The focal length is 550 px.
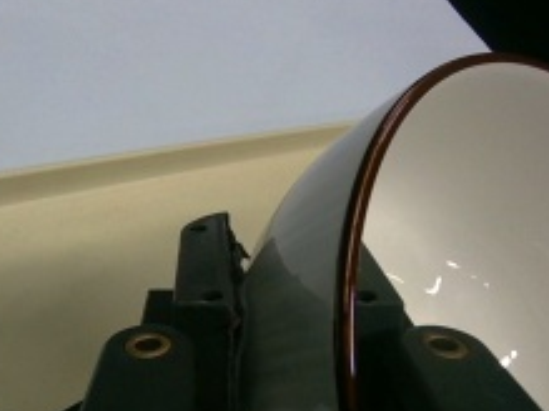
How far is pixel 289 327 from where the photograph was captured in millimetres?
84

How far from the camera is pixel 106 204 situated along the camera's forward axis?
0.22m

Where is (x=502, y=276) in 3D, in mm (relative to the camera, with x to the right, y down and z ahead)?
(74, 24, 186)

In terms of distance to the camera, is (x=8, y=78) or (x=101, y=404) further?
(x=8, y=78)

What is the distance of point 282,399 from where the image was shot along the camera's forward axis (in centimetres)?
8.2

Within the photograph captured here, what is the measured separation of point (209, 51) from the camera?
1.057 ft

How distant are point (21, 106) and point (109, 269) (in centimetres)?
8.5

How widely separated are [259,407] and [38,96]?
19.7 cm

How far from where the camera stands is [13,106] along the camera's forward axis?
0.733 feet

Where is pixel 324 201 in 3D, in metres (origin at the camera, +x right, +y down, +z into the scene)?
(0.008, 0.000, 0.093)

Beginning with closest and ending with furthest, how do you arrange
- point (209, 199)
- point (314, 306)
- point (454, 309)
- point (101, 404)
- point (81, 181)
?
point (101, 404), point (314, 306), point (454, 309), point (81, 181), point (209, 199)

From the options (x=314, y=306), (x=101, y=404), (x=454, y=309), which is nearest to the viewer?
(x=101, y=404)

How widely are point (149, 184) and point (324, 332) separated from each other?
0.559ft

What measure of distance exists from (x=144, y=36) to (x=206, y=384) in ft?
0.84

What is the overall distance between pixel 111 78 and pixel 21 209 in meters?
0.10

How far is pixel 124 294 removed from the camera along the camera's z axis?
7.79 inches

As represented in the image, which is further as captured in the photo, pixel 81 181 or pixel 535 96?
pixel 81 181

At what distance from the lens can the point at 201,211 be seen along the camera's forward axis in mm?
241

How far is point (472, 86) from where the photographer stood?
0.475ft

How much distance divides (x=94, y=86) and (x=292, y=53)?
15.6 cm

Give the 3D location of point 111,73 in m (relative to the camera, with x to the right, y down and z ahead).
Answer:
(-0.081, -0.065, 0.267)

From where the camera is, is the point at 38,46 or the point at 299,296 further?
the point at 38,46

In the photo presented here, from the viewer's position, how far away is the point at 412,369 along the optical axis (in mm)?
70
